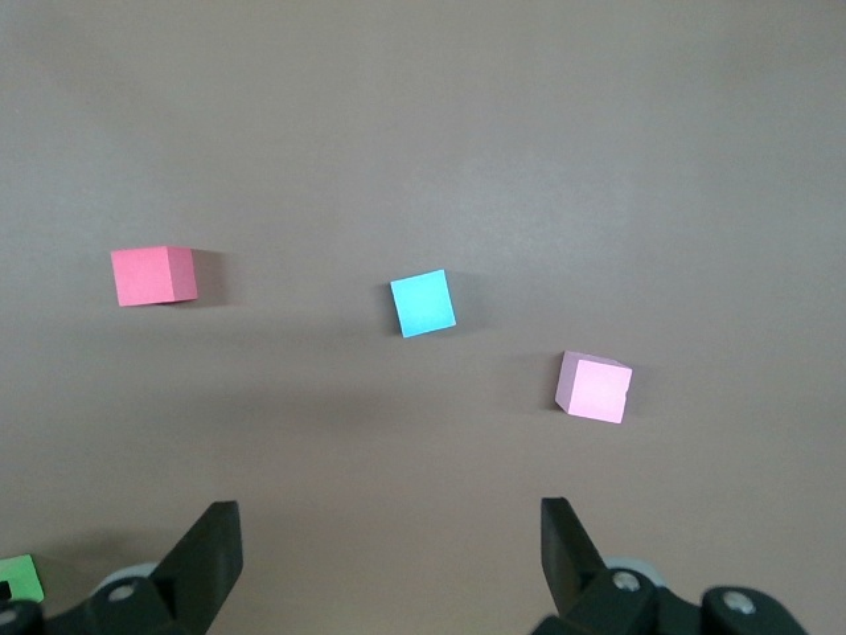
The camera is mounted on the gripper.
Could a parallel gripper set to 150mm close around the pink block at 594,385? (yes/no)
Yes.
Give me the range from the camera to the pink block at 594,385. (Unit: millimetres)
549mm.
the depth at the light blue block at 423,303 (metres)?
0.539m.
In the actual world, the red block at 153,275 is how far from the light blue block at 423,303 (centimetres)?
28.2cm.
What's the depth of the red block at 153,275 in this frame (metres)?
0.529m.
